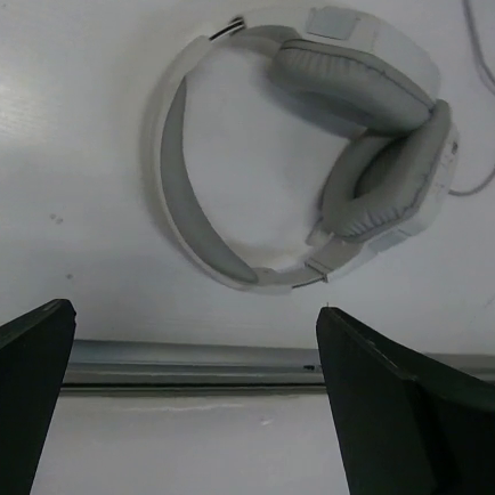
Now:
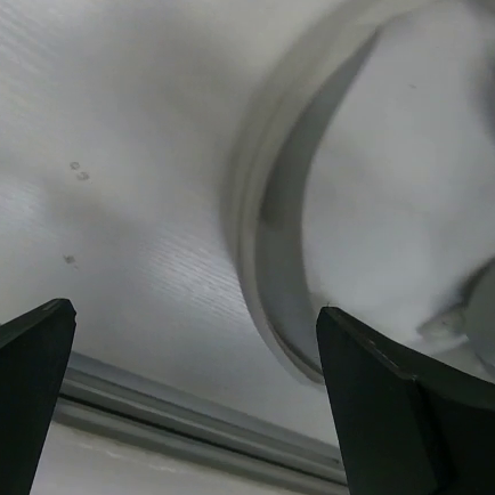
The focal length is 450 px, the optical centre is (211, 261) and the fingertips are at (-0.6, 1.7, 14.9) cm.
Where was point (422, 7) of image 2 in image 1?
[202, 61]
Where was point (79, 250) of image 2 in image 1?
[74, 268]
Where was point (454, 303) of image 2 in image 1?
[319, 216]
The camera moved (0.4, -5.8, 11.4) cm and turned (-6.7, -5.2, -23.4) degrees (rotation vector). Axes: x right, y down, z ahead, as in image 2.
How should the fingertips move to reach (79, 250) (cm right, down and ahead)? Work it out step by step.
Match in image 1: (74, 268)
Lens distortion: small
With the camera's turn undone = (74, 268) rotated by (6.7, 5.2, 23.4) degrees = (134, 171)
Shift in y = 171 - 250 = -79 px
Pixels from centre = 171 - 261 = -90 px
Depth = (focal length · move down - pixels from centre · move ahead) / shift = (450 · (-5.8) - (-90) · 11.4) / (-79) = (-2610 - (-1026)) / (-79) = -1584 / (-79) = 20.1 cm
Right of the camera = (x - centre x) · depth / focal length = (79 - 211) · 20.1 / 450 = -5.9 cm
Down from the camera = (y - centre y) · depth / focal length = (250 - 261) · 20.1 / 450 = -0.5 cm
Offset = (right, down, depth) - fingertips = (-5.9, -0.5, 20.1) - (-0.6, 1.7, 14.9) = (-5.3, -2.2, 5.2) cm
Between the fingers? no
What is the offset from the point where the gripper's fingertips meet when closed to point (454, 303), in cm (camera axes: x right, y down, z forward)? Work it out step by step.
Match in image 1: (319, 216)
Lens distortion: small
With the camera's turn undone = (319, 216) rotated by (6.7, 5.2, 23.4) degrees = (384, 219)
Shift in y = 219 - 303 = -84 px
Pixels from centre = 219 - 261 = -42 px
Depth = (focal length · move down - pixels from centre · move ahead) / shift = (450 · (-5.8) - (-42) · 11.4) / (-84) = (-2610 - (-478.8)) / (-84) = -2131.2 / (-84) = 25.4 cm
Right of the camera ≈ 13.9 cm
Down from the camera ≈ 2.4 cm
Offset = (right, down, depth) - fingertips = (13.9, 2.4, 25.4) - (-0.6, 1.7, 14.9) = (14.5, 0.7, 10.5) cm
Between the fingers? no
